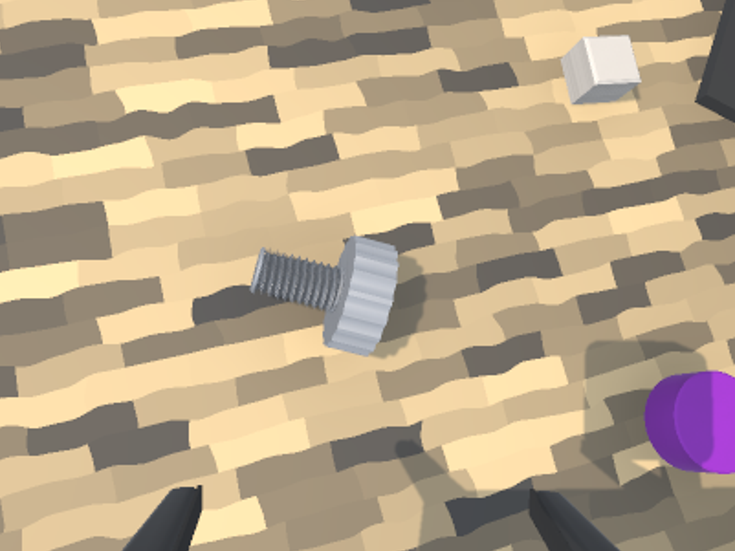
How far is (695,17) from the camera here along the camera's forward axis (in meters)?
0.416

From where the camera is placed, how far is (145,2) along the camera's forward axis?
0.337m

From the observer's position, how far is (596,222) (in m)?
0.373

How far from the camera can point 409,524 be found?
12.55 inches

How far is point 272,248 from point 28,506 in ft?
0.469

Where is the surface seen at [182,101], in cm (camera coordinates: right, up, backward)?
(-8.5, 8.0, -33.1)

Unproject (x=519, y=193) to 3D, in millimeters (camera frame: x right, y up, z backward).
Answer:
(75, 41, -365)

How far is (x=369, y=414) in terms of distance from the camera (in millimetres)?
324

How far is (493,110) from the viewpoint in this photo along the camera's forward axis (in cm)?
37.1

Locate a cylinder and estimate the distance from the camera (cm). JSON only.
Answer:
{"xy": [704, 421], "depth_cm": 33.8}

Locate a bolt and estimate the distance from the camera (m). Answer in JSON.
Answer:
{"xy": [338, 290], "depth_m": 0.299}

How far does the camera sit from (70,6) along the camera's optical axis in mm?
327

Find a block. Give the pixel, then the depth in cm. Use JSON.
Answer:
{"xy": [600, 70], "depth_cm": 36.1}

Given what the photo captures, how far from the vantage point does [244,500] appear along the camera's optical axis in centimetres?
30.4
